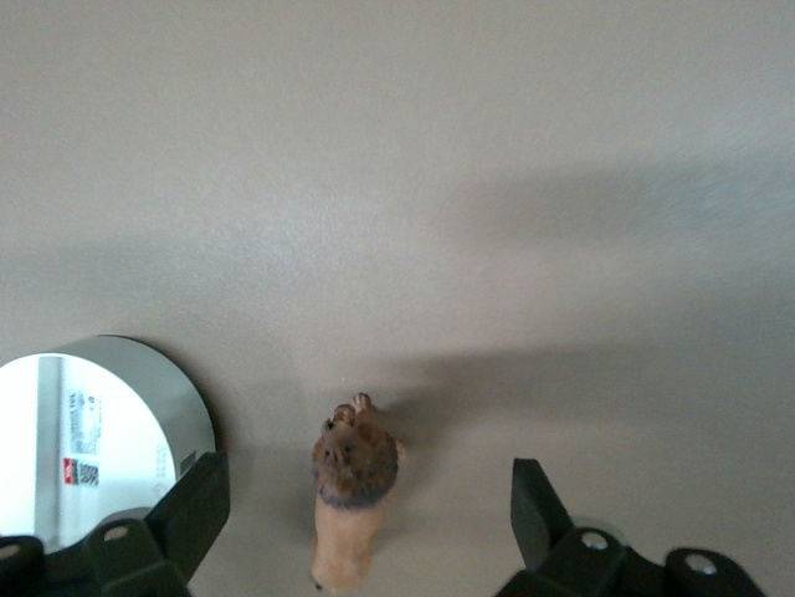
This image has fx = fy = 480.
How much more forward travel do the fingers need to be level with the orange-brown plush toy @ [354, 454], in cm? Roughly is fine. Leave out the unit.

1

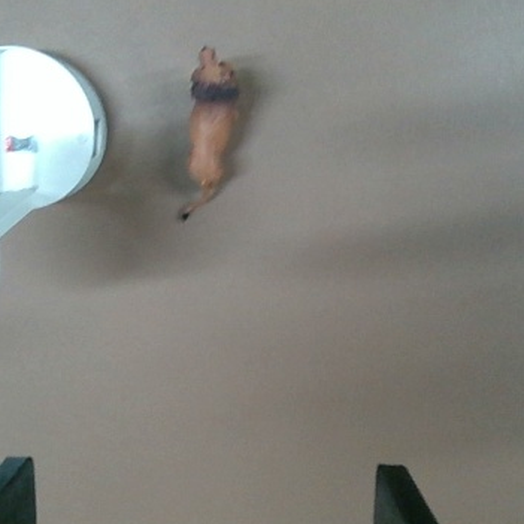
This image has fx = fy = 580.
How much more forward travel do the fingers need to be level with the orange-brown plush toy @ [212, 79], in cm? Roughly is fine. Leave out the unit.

22

